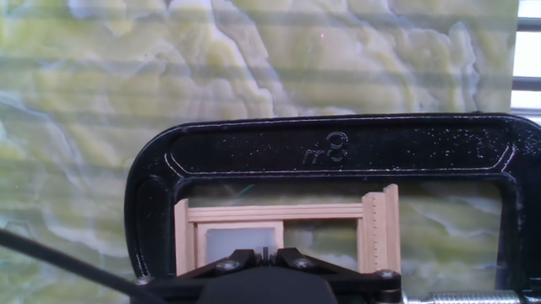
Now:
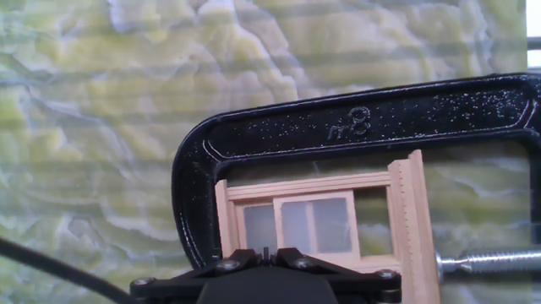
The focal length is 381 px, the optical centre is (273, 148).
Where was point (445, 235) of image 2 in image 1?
[412, 271]
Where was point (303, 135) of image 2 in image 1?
[275, 156]
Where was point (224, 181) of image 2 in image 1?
[185, 201]
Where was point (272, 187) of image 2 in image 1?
[238, 211]
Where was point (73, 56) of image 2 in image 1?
[20, 39]
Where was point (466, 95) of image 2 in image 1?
[447, 130]
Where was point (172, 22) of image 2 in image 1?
[139, 13]
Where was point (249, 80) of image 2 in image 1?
[222, 89]
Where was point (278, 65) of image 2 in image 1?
[255, 76]
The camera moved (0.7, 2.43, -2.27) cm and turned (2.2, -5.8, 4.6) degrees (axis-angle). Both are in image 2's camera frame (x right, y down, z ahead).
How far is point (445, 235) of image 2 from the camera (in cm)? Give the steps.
Match in image 1: (412, 271)
Lens distortion: small
Corrected for the turn = (412, 271) rotated by (-2.2, 5.8, -4.6) degrees = (471, 279)
Shift in y = 279 - 235 = 44 px
Pixels from centre = 279 - 148 = 131 px
Depth = (focal length · move down - pixels from centre · move ahead) / shift = (381 · 2.43 - 131 · (-2.27)) / 44 = (925.83 - (-297.37)) / 44 = 1223.2 / 44 = 27.8 cm
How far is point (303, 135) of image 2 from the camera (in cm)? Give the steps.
Match in image 1: (275, 156)
Lens distortion: small
Corrected for the turn = (275, 156) rotated by (-2.2, 5.8, -4.6) degrees = (315, 169)
Shift in y = 169 - 135 = 34 px
Pixels from centre = 169 - 148 = 21 px
Depth = (focal length · move down - pixels from centre · move ahead) / shift = (381 · 2.43 - 21 · (-2.27)) / 34 = (925.83 - (-47.67)) / 34 = 973.5 / 34 = 28.6 cm
